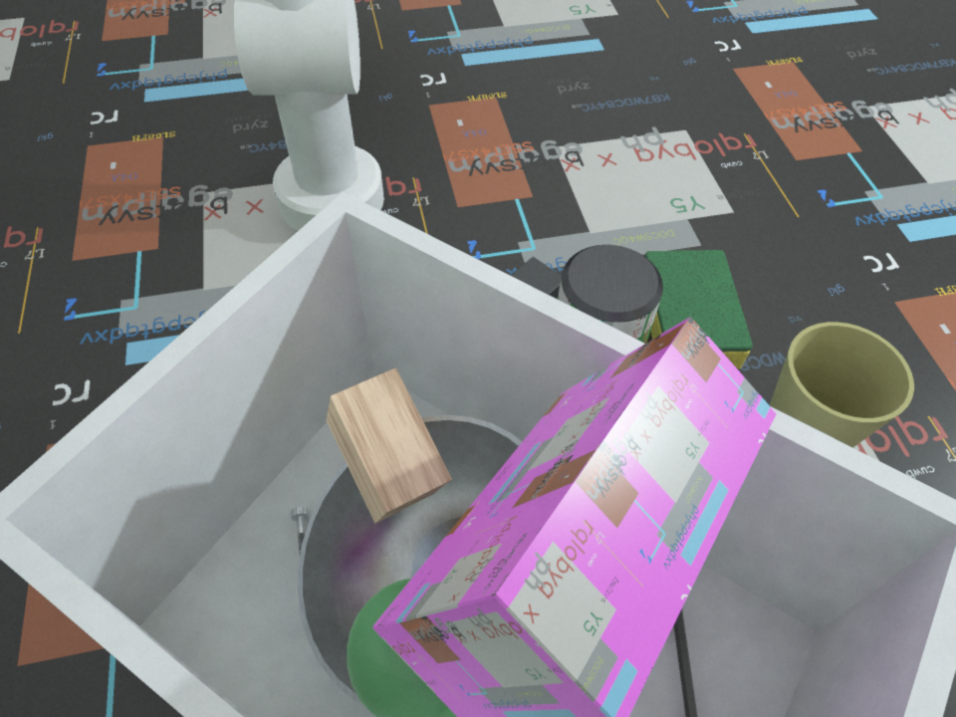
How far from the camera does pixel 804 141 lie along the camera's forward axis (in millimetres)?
753

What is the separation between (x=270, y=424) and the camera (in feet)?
1.593

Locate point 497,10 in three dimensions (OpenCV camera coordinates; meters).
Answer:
(0.023, -0.414, 0.886)

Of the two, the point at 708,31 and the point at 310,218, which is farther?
the point at 708,31

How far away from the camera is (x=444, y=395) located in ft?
1.772

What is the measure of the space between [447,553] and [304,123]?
15.95 inches

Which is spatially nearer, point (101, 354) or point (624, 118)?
point (101, 354)

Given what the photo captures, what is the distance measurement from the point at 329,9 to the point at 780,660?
20.71 inches

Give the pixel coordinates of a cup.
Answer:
(842, 381)

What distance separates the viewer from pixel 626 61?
83.0 cm

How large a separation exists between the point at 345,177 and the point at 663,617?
1.613ft

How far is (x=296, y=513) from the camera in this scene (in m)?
0.498

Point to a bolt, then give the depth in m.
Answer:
(300, 518), 0.500 m

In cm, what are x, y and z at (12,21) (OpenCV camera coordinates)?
(-53.6, -38.8, 85.8)

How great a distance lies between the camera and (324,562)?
42.7cm

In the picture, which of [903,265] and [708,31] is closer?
[903,265]

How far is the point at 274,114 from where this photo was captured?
2.516ft

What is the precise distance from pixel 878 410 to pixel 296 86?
472 millimetres

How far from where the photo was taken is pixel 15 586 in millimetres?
482
